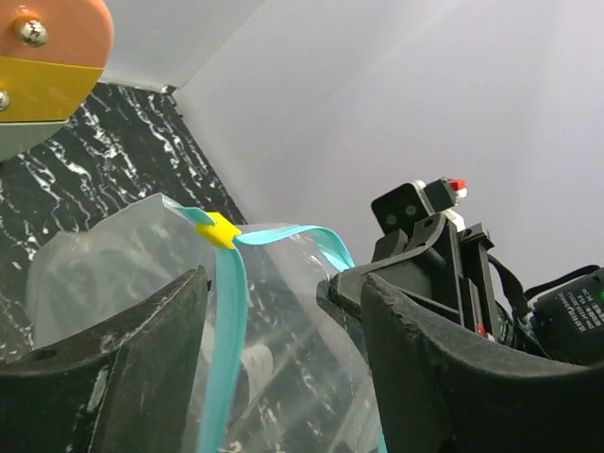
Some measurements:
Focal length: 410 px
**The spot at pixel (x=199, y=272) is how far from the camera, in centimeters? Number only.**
14.5

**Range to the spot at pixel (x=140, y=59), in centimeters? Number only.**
74.2

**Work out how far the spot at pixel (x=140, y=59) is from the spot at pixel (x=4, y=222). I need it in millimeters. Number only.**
442

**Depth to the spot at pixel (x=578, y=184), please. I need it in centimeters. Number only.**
63.9

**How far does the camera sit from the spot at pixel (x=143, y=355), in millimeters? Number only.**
89

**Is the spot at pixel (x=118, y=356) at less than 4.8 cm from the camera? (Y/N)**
N

